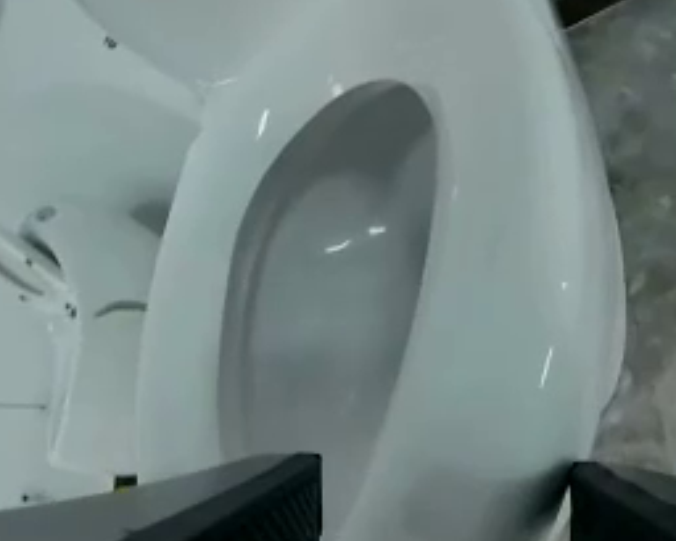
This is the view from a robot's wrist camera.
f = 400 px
**Question:** what is distance between point column 157, row 120 and point column 172, row 114
Answer in centimetres.
**Answer:** 5.0

**Question:** How far away from the viewer does point column 244, row 40 sit? Answer in centimetres.
**Answer:** 37.7

**Question:** Ranking point column 151, row 212 and point column 172, row 114 by distance from the camera, which comes out farther?
**Answer:** point column 151, row 212

**Question:** Where along the depth axis is point column 157, row 120, counting from the camera? Answer in centimetres.
**Answer:** 95.5

**Question:** distance from camera to point column 672, row 151? Answer in centimetres.
**Answer:** 41.0

**Question:** What's the camera's distance to point column 645, row 212? Answer in centimetres.
**Answer:** 42.1

**Question:** Please tell me the depth of point column 104, row 19 as seen from the camera. Answer in centimetres.
**Answer:** 38.3

